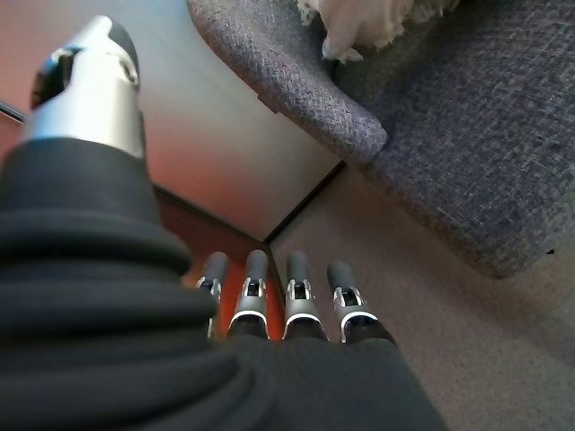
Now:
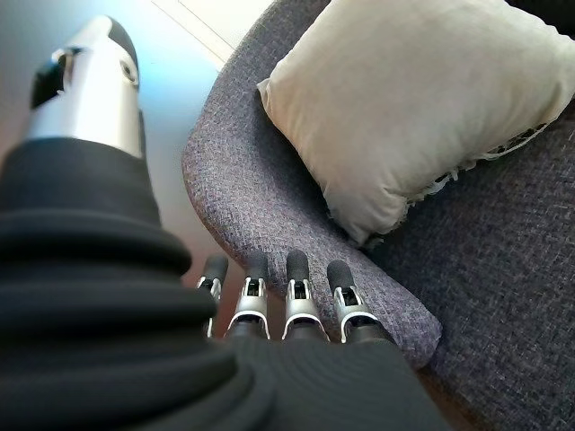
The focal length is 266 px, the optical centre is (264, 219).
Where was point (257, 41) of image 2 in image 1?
out of view
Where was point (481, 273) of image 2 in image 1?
[429, 90]
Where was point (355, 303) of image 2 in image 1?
on the gripper
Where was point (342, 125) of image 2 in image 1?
out of view
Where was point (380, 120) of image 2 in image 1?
out of view
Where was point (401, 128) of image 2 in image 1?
out of view
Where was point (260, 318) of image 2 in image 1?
on the gripper
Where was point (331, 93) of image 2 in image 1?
out of view
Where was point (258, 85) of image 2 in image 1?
out of view
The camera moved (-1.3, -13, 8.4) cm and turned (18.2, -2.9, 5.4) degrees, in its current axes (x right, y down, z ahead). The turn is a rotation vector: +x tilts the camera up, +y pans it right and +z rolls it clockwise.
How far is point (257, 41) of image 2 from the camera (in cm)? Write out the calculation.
In image 1: out of view, so can't triangulate
Estimated depth ≈ 52.1 cm
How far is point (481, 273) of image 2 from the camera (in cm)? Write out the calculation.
In image 1: (429, 90)
Lens distortion: small
With the camera's turn undone = (429, 90) rotated by (-18.2, 2.9, -5.4) degrees = (422, 167)
Shift in y = 167 − 273 = -106 px
Pixels from centre = 167 − 219 = -52 px
Depth = (focal length × move down − pixels from centre × move ahead) / shift = (266 × (-13) − (-52) × 8.4) / (-106) = (-3458 − (-436.8)) / (-106) = -3021.2 / (-106) = 28.5 cm
